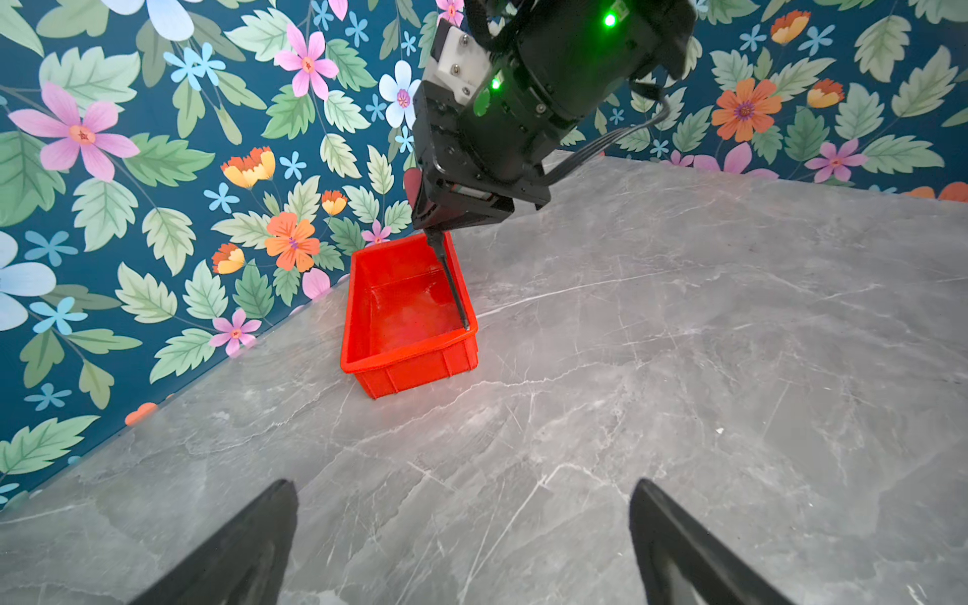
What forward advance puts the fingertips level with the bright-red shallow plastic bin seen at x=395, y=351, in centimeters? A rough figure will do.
20
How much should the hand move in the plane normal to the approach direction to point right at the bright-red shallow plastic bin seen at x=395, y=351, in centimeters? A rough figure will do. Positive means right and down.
(-7, 9)
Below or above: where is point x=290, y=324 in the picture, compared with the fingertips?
above
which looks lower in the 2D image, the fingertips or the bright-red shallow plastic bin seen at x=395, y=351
the fingertips
